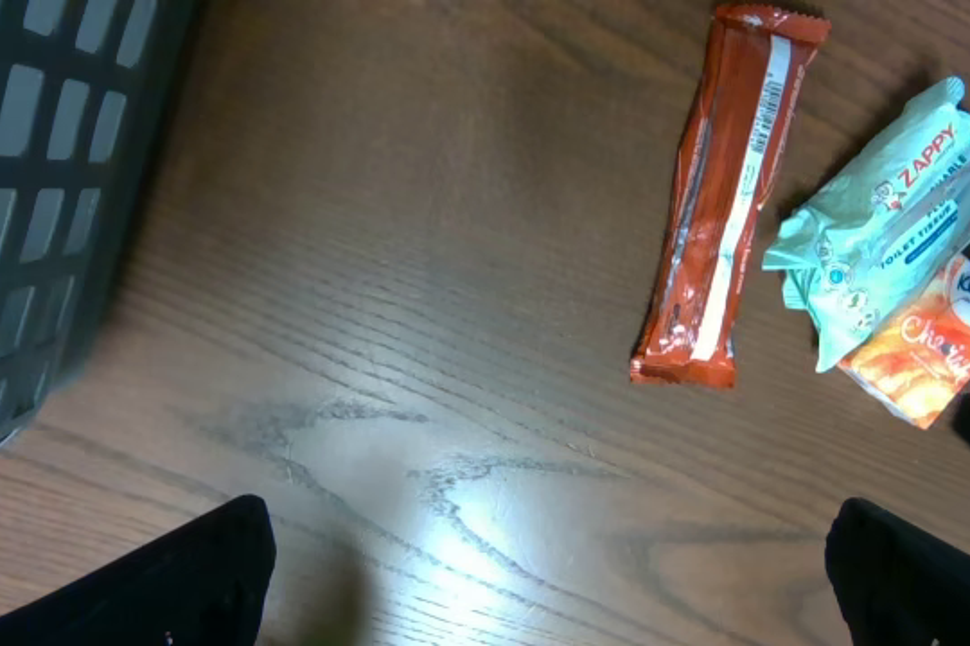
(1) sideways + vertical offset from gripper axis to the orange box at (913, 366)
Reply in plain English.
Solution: The alignment correction needed for the orange box at (913, 366) in the gripper's frame is 17.3 centimeters to the right and 6.7 centimeters down.
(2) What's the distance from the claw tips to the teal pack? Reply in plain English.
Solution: The gap between the jaw tips and the teal pack is about 24.3 centimeters.
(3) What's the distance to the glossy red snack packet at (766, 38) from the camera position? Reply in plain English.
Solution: The distance from the camera to the glossy red snack packet at (766, 38) is 25.3 centimeters.
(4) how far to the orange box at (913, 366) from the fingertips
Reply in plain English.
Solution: The gap between the jaw tips and the orange box is about 24.9 centimeters.
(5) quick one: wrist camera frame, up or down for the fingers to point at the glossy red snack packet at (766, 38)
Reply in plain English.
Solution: For pointing at the glossy red snack packet at (766, 38), the required shift in the wrist image is up.
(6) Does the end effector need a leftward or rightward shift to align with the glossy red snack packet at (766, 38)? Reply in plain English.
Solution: With the gripper as reference, the glossy red snack packet at (766, 38) sits to the right.
